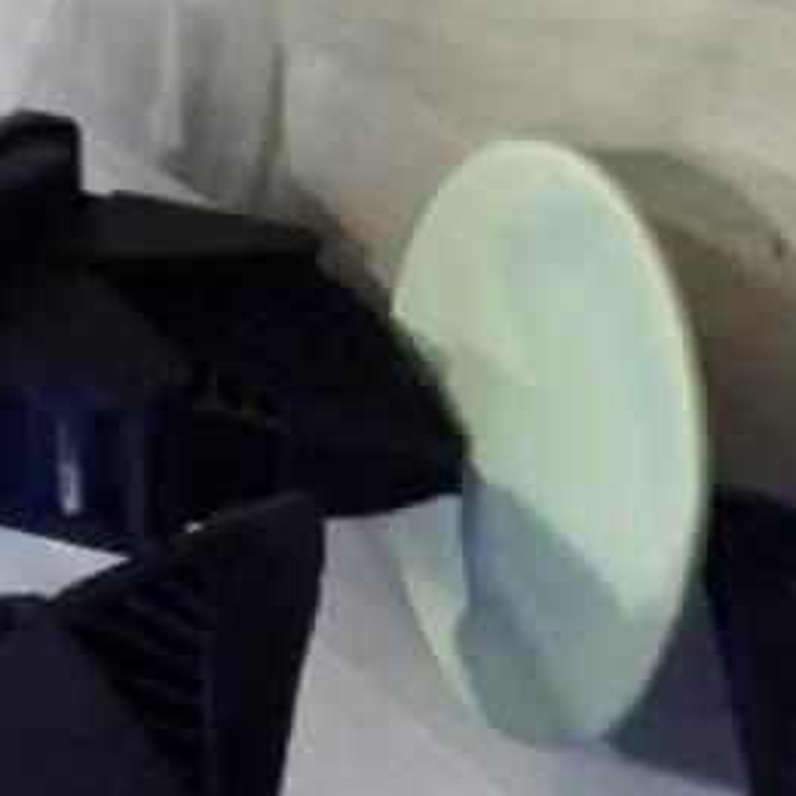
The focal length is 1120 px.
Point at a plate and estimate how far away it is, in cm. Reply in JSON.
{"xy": [561, 479], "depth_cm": 20.8}
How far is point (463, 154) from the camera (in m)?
0.248
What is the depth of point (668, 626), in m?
0.177
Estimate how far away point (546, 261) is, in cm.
20.4
